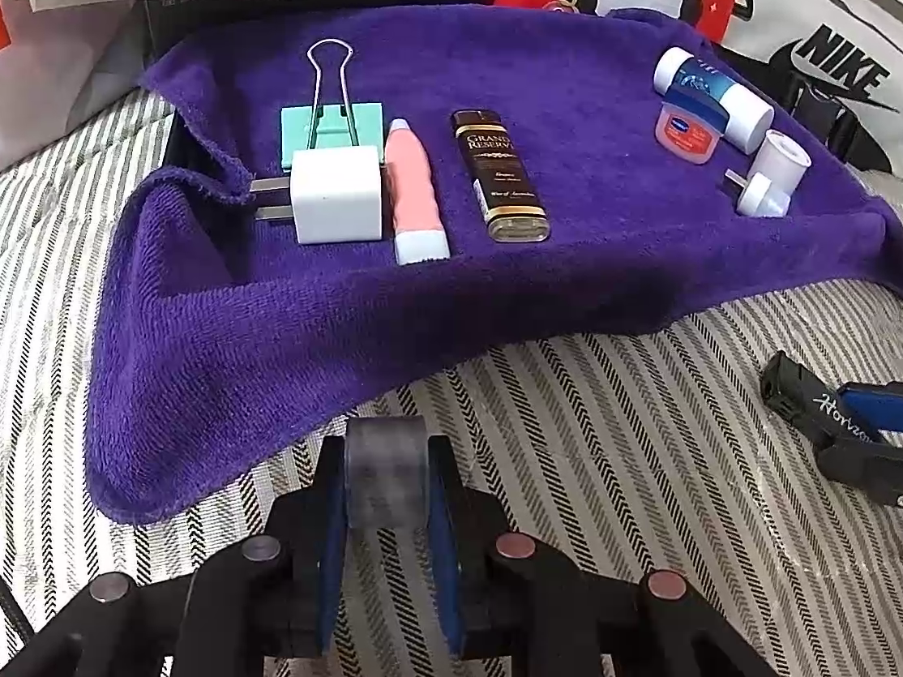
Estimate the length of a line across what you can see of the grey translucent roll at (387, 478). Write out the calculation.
Physical span ≈ 2.7 cm
Opposite edges: (386, 418), (388, 528)
Apparent span = √((388 − 386)² + (528 − 418)²) = 110 px
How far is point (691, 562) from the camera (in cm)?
10.4
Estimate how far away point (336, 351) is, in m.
0.120
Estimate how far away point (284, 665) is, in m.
0.093
